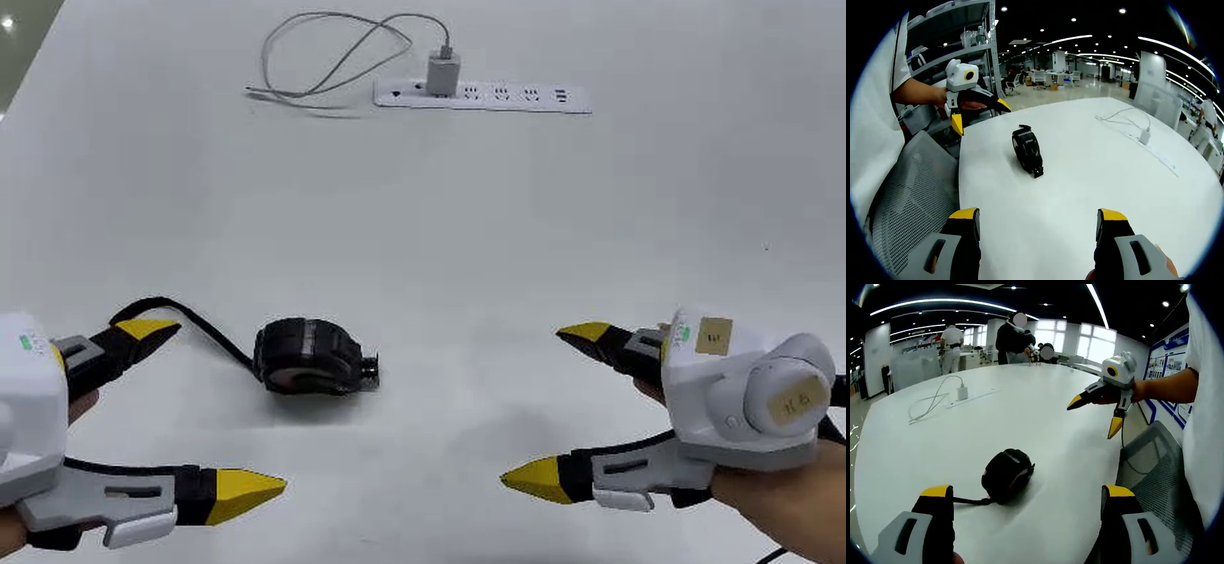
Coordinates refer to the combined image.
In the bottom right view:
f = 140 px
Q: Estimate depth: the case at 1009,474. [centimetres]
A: 17.1 cm
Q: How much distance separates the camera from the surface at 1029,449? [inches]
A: 12.9 in
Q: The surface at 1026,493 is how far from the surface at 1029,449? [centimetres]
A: 12.2 cm
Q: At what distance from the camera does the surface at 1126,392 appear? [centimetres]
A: 25.4 cm
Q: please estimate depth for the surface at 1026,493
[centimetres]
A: 22.6 cm
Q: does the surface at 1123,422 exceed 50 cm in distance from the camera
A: no
